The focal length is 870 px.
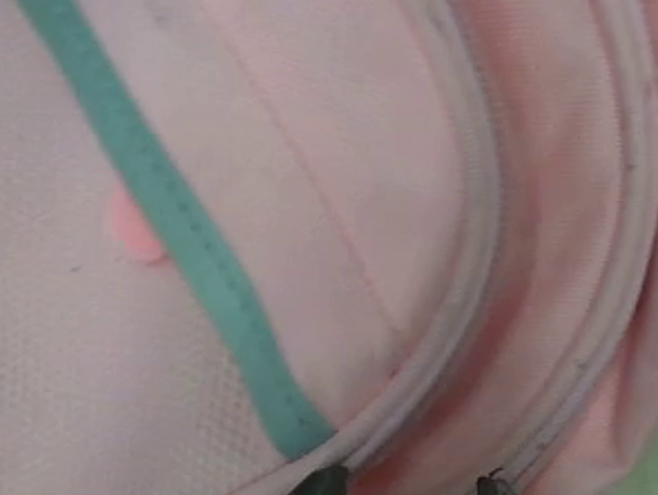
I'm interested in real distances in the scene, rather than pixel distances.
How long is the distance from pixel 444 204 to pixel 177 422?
6.3cm

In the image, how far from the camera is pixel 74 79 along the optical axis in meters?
0.172

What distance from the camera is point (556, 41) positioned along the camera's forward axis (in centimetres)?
15.2

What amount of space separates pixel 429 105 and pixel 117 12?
6.0 centimetres

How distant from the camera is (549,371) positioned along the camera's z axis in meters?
0.151

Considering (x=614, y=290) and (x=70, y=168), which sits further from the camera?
(x=70, y=168)

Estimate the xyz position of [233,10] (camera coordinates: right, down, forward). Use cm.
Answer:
(-1.6, -4.1, 16.4)

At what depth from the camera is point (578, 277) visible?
151mm

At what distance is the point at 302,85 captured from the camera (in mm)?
159

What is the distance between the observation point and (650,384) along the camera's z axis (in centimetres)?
15.2

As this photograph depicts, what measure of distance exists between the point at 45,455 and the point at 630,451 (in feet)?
0.358

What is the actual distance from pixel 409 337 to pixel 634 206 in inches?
1.80

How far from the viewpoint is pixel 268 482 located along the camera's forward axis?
15.6 cm

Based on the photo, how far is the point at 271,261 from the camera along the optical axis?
0.159 meters

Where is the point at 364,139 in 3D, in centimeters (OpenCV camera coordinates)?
(0.7, -1.8, 15.5)

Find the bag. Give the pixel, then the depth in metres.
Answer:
[70, 215], 0.170 metres
